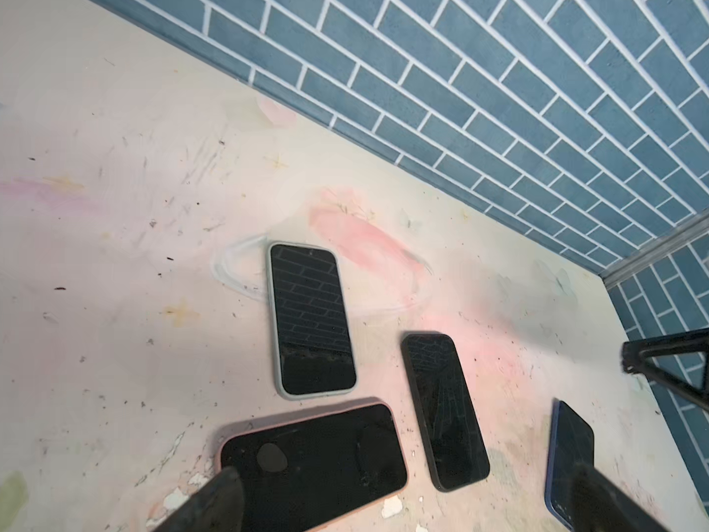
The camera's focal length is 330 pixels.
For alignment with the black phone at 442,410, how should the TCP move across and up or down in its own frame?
It's 4.5 cm right and 18.1 cm down in the gripper's frame.
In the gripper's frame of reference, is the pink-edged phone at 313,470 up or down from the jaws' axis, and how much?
Move the gripper 14.5 cm down.
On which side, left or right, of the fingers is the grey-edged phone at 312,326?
left
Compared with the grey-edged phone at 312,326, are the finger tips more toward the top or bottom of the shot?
The finger tips are closer to the bottom edge than the grey-edged phone at 312,326.
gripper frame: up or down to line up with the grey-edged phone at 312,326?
Move the gripper down.
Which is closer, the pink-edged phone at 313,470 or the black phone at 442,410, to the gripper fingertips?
Closer one's the pink-edged phone.
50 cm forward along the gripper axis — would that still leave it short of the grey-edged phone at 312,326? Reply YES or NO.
NO
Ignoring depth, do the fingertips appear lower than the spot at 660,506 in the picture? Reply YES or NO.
NO.
